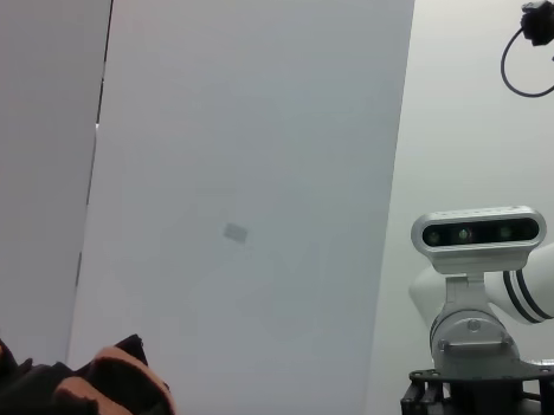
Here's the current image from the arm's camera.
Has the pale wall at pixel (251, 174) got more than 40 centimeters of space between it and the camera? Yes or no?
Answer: yes
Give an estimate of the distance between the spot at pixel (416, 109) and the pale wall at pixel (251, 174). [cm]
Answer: 149.0
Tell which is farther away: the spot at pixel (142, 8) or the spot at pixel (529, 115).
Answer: spot at pixel (529, 115)
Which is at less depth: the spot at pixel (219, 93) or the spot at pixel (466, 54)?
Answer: spot at pixel (219, 93)
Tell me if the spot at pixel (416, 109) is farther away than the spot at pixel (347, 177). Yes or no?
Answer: yes
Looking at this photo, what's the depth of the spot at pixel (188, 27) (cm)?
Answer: 97.0
